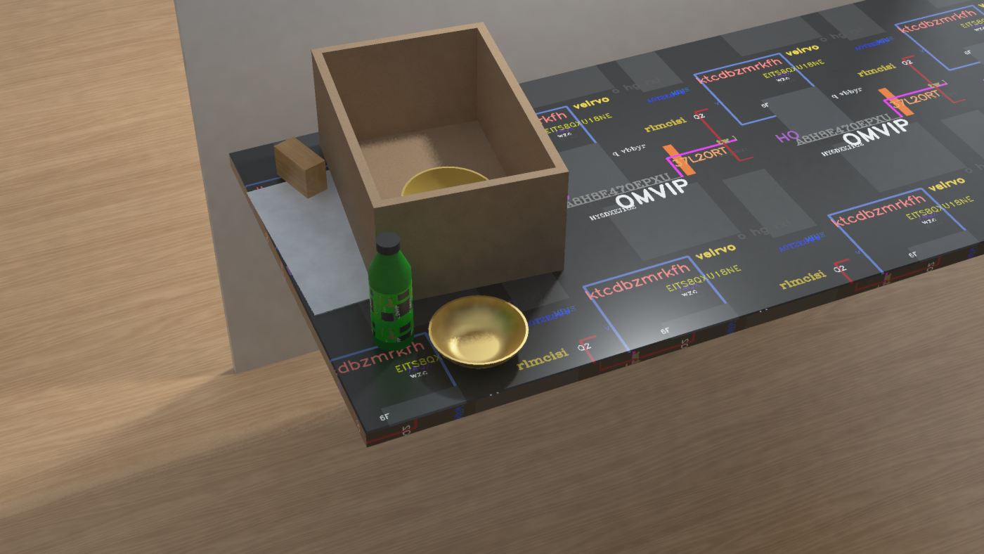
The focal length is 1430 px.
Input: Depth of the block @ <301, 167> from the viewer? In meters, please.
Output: around 2.05 m
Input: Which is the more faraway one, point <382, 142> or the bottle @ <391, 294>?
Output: point <382, 142>
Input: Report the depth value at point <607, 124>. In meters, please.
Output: around 2.22 m
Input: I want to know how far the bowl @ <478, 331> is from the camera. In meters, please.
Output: around 1.87 m
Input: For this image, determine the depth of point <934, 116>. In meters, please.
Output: around 2.25 m
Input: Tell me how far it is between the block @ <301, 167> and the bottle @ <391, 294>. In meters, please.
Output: around 0.35 m
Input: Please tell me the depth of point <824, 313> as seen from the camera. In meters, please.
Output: around 2.87 m
